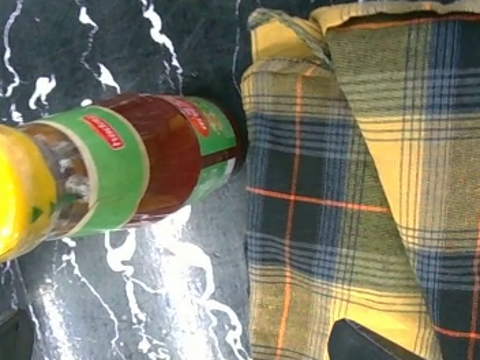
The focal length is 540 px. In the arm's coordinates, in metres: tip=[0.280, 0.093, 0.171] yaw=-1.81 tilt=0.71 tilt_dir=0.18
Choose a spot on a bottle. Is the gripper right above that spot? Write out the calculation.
Bottle: pixel (116, 162)
Where the gripper would land: (264, 242)
Offset right in the image ≈ -0.022 m
Offset up in the image ≈ 0.045 m
Image right, in the arm's axes = (cos(yaw), sin(yaw)) = (cos(-1.81), sin(-1.81)) = (-0.237, -0.972)
Image up, in the arm's axes = (-sin(yaw), cos(yaw)) = (0.972, -0.237)
Move = offset right × image right + offset up × image up = -0.022 × (-0.237, -0.972) + 0.045 × (0.972, -0.237) = (0.049, 0.011) m
New position = tip + move = (0.280, 0.093) + (0.049, 0.011) = (0.329, 0.104) m
Length of the move = √(0.049² + 0.011²) = 0.050 m
Lined up (within 0.02 m)? 0.050 ≥ 0.02, so no
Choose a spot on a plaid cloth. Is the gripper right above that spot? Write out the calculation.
Plaid cloth: pixel (431, 139)
Where the gripper would land: (264, 242)
Offset right in the image ≈ 0.071 m
Offset up in the image ≈ 0.051 m
Image right, in the arm's axes = (cos(yaw), sin(yaw)) = (cos(-1.81), sin(-1.81)) = (-0.237, -0.972)
Image up, in the arm's axes = (-sin(yaw), cos(yaw)) = (0.972, -0.237)
Move = offset right × image right + offset up × image up = 0.071 × (-0.237, -0.972) + 0.051 × (0.972, -0.237) = (0.033, -0.081) m
New position = tip + move = (0.280, 0.093) + (0.033, -0.081) = (0.313, 0.012) m
Length of the move = √(0.033² + (-0.081)²) = 0.087 m
Lined up (within 0.02 m)? 0.087 ≥ 0.02, so no
